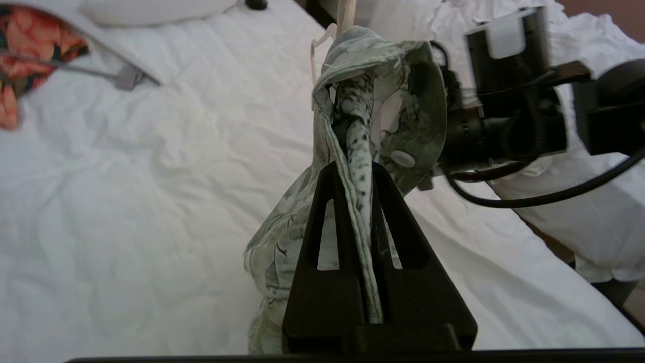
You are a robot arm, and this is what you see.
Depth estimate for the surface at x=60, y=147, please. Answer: 48.0 cm.
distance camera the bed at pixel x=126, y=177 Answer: 47.0 cm.
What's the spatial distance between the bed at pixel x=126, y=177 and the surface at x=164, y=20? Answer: 46.9 cm.
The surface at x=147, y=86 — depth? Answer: 61.3 cm.
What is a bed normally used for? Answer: Sleeping or resting.
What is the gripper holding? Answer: The gripper is holding a pale grey-green patterned piece of fabric.
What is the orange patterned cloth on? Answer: The orange patterned cloth is on the white sheet.
